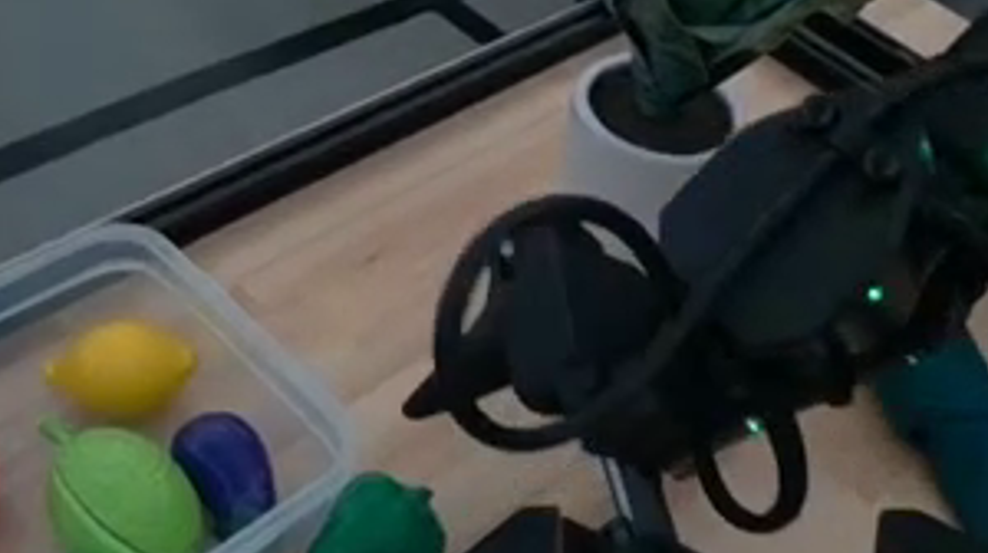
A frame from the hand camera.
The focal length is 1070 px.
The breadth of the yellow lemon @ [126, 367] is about 4.5 cm.
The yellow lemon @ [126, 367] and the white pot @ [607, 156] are 25.8 cm apart.
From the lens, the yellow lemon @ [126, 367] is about 45.4 cm away.
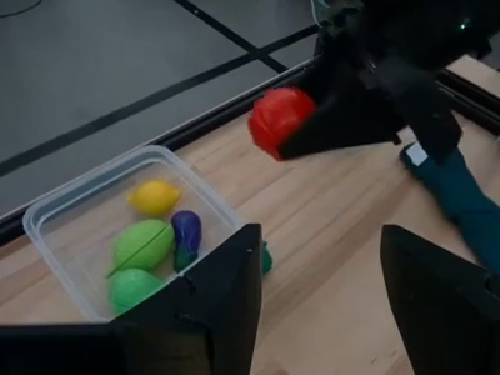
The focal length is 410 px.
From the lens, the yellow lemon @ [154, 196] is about 47.3 cm away.
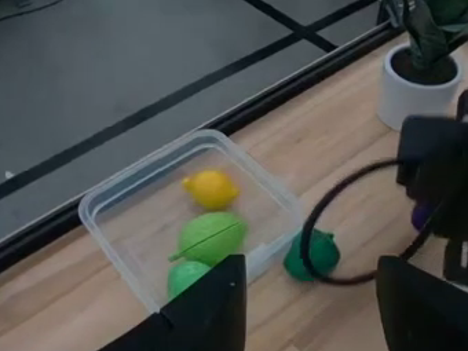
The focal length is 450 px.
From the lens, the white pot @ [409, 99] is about 54.1 cm away.
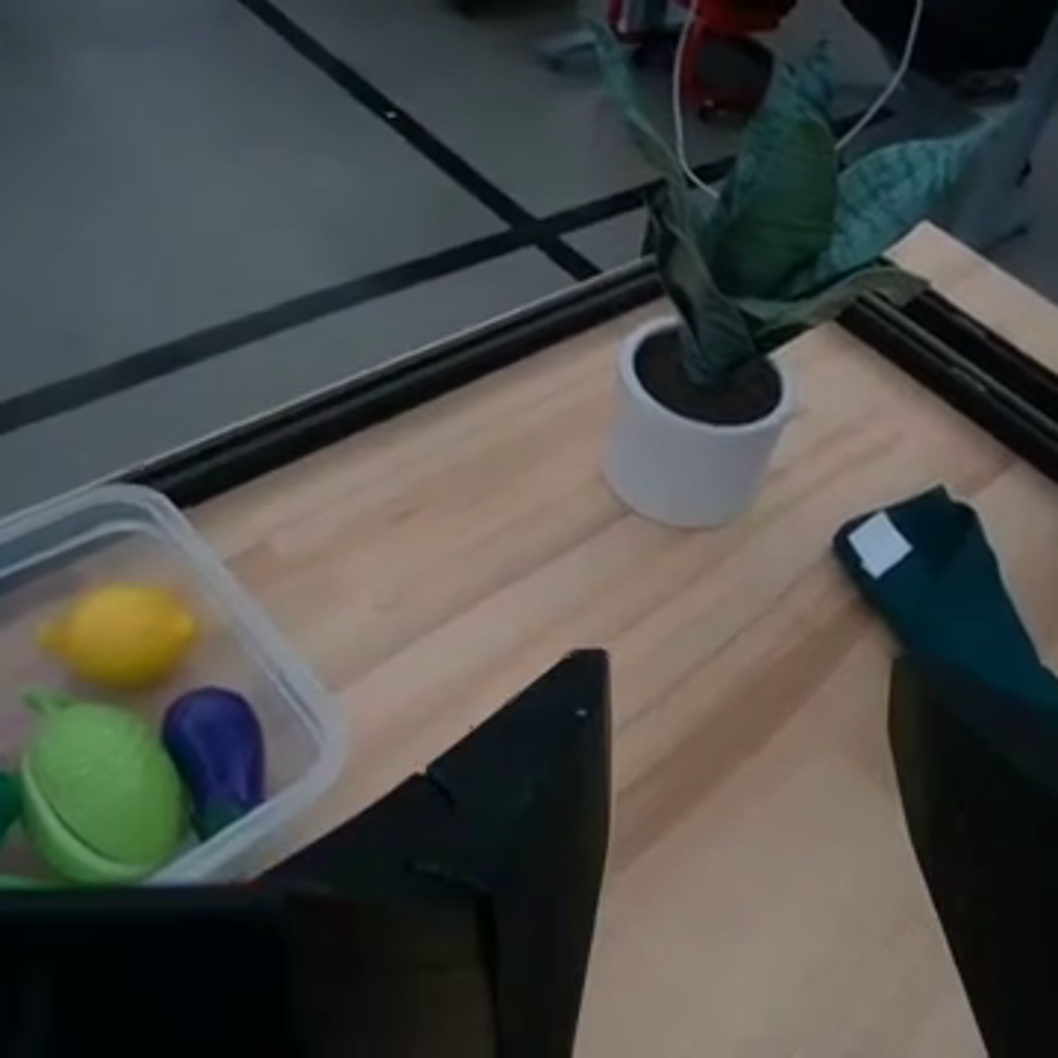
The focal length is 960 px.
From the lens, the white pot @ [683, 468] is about 50.3 cm away.
